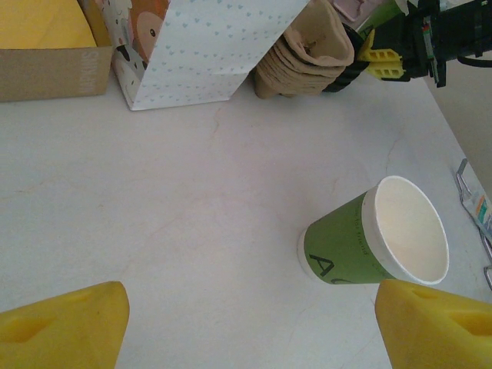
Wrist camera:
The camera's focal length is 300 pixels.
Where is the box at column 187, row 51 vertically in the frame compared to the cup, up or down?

Up

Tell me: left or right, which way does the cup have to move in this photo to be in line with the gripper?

Left

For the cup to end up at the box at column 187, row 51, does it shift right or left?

Left

